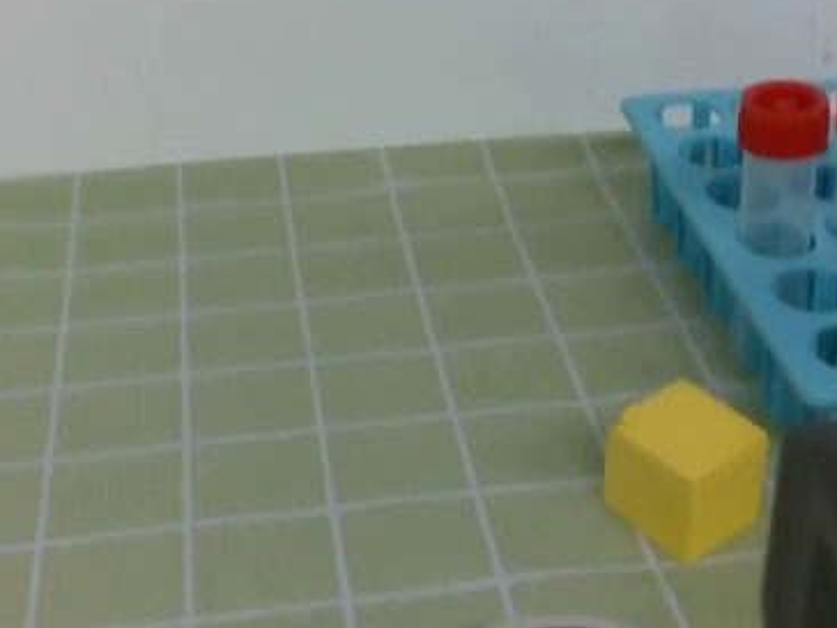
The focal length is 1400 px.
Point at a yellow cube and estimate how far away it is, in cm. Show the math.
Position in the image: (681, 468)
Endpoints: (619, 420), (755, 522)
Span in the image = sqrt((755 - 619)^2 + (522 - 420)^2) = 170 px
True span ≈ 5.6 cm
Depth = focal length * true span / span in the image = 1400 * 5.6 / 170 = 46.1 cm
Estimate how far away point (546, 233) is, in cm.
62.5
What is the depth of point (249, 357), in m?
0.556
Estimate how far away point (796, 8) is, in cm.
68.0
